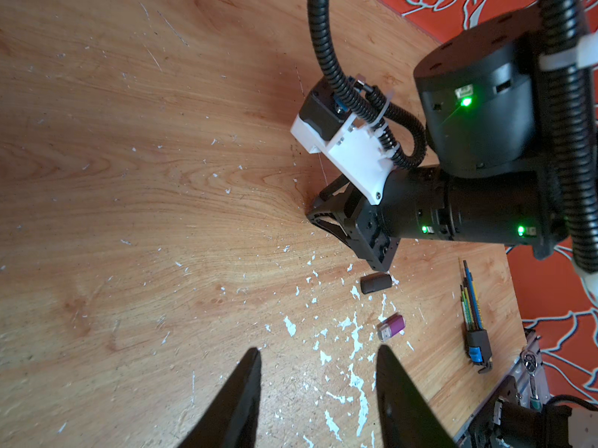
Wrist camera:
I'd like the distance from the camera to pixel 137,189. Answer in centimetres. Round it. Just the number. 21
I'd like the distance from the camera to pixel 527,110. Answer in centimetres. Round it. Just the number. 11
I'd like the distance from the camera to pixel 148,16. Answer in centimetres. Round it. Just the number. 23
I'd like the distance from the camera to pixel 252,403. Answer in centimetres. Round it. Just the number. 9
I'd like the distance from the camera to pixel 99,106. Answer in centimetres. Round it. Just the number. 21
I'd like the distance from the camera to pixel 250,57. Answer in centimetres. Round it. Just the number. 28
